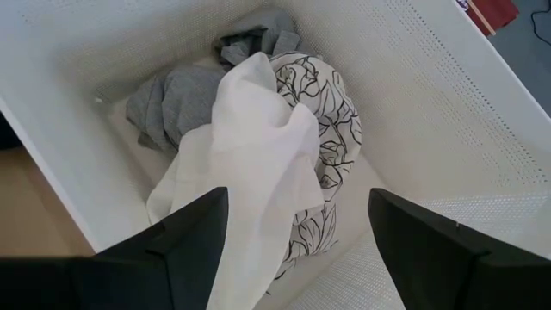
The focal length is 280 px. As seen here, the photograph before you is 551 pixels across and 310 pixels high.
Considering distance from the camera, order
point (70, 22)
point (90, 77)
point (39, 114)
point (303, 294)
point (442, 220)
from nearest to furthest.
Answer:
point (442, 220) → point (39, 114) → point (70, 22) → point (90, 77) → point (303, 294)

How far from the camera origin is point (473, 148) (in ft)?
0.90

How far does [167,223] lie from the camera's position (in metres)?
0.07

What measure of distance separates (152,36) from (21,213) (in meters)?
0.24

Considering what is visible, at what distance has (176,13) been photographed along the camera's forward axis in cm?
28.8

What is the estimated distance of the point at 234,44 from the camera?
34.7cm

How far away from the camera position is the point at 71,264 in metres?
0.04

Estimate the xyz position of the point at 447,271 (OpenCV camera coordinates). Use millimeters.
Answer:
(41, 28, 67)

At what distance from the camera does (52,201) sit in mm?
320

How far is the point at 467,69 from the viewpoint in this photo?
0.790 ft

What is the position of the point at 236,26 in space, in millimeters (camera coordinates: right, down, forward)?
(-47, -156, 341)

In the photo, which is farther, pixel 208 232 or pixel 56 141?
pixel 56 141

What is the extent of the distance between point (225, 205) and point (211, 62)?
0.32 metres

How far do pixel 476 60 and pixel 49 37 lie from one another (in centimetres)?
35.0

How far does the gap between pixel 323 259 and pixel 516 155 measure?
233 mm

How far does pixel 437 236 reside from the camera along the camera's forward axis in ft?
0.23

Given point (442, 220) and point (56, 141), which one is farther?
point (56, 141)
